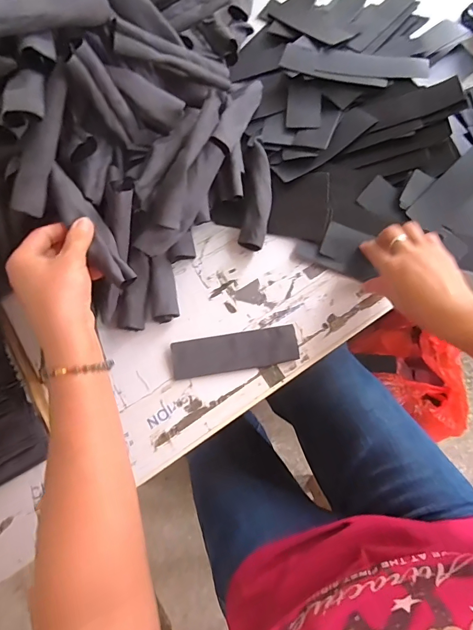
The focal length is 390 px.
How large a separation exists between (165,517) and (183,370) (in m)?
0.875

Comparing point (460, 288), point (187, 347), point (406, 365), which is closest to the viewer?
point (460, 288)

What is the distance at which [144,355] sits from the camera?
0.478 meters

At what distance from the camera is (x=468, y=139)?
19.63 inches

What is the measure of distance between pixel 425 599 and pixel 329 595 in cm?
8.3

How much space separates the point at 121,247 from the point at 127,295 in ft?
0.230

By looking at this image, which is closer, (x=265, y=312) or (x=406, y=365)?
(x=265, y=312)

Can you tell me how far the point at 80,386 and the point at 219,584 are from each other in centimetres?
38.1

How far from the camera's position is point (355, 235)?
1.622 ft

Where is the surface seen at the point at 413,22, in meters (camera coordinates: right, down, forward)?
(0.265, -0.437, 0.562)

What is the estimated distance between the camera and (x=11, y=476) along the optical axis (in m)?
0.451

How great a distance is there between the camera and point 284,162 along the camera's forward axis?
509 millimetres

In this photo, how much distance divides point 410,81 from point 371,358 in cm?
75.4

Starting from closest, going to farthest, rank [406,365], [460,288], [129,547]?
[129,547]
[460,288]
[406,365]

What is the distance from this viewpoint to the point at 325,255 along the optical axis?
493 millimetres

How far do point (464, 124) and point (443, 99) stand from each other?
0.067 m

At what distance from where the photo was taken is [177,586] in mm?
1118

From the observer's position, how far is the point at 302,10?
1.980ft

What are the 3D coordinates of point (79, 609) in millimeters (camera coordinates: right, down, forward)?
(-110, 206, 287)

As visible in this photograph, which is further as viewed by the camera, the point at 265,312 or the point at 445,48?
the point at 445,48

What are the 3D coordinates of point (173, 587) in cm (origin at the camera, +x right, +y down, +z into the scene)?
(-17.1, 74.9, 111.8)

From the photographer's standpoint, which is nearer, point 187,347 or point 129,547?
point 129,547

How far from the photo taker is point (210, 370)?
0.474m
